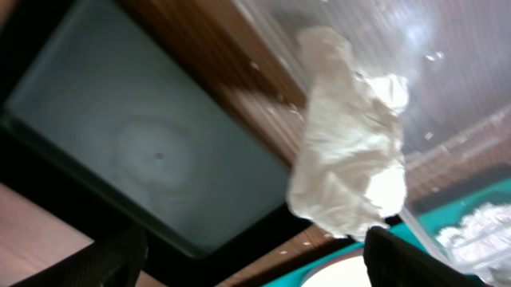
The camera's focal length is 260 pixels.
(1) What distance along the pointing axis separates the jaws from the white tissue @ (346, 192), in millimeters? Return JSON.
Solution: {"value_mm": 27}
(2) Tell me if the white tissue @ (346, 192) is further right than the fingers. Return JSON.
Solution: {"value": true}
